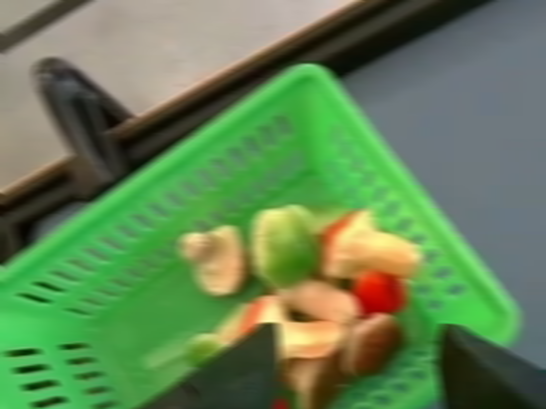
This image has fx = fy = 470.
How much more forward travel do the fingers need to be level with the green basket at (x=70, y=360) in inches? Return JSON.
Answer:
{"estimate_in": 2.6}
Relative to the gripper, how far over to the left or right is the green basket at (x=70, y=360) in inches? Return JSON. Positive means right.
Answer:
{"right_in": -4.4}
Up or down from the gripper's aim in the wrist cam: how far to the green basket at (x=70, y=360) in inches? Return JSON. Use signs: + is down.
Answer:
{"down_in": 1.8}
